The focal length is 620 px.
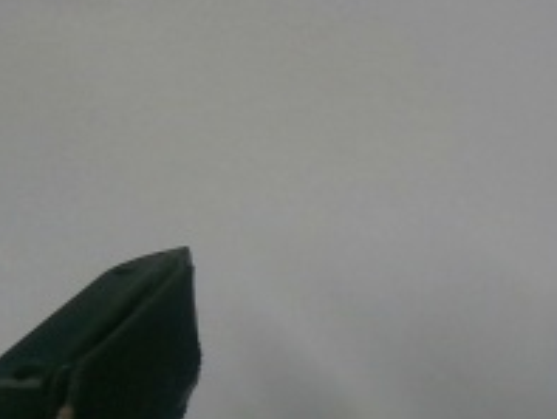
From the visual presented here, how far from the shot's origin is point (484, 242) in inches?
6.94

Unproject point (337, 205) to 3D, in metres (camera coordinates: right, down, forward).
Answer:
(0.020, -0.001, 0.198)

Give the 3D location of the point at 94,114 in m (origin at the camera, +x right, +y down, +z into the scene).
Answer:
(-0.068, -0.035, 0.252)

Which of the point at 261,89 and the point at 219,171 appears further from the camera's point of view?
the point at 261,89

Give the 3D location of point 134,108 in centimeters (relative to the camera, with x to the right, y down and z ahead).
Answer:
(-5.3, -3.8, 25.0)

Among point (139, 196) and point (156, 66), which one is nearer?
point (139, 196)

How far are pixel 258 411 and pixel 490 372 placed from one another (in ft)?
0.194

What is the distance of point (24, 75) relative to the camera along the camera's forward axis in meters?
0.280

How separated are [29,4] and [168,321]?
0.283 meters

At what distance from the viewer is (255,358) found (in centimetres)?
16.5

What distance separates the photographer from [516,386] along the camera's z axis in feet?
0.471

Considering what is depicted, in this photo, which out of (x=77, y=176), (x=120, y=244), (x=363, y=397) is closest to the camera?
(x=363, y=397)

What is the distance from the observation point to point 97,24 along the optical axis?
11.83 inches

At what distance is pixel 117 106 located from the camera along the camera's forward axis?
0.254 meters

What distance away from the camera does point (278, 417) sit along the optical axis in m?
0.151

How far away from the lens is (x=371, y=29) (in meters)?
0.265

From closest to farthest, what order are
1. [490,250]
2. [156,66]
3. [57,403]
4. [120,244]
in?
[57,403], [490,250], [120,244], [156,66]

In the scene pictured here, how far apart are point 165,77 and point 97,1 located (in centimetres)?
8.0

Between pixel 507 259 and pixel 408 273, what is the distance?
29 millimetres

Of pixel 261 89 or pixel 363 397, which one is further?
pixel 261 89

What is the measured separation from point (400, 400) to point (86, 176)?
137 mm

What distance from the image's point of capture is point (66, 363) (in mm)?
67
